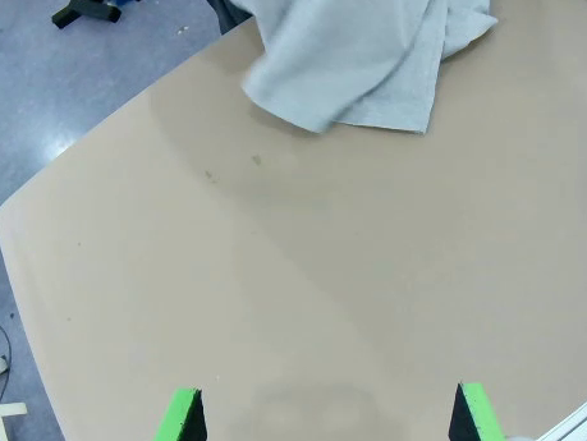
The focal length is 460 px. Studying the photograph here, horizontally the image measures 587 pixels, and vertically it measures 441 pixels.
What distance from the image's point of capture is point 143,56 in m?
1.744

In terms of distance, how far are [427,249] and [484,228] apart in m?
0.060

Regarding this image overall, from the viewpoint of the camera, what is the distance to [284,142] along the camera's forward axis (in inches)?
19.50

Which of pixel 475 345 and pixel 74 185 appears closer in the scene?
pixel 475 345

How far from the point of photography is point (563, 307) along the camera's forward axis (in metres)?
0.384

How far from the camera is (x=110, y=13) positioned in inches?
71.42

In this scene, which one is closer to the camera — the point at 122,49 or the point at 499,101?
the point at 499,101

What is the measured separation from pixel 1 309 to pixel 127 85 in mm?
1048

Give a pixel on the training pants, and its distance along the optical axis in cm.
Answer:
(366, 23), 44.5 cm

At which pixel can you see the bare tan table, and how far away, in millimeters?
[353,292], 434 millimeters

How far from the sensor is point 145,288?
48.6 cm

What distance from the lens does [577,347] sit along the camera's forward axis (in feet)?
1.215

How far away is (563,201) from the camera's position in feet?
1.350

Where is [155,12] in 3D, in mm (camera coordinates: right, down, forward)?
(-579, -914, 1808)

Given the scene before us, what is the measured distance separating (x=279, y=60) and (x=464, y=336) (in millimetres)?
327

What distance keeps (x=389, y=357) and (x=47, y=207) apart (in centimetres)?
46.3

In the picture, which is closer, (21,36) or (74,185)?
(74,185)

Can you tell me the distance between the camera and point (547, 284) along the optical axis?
39.4 centimetres

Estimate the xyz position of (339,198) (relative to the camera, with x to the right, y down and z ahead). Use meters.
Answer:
(0.046, -0.022, 0.463)
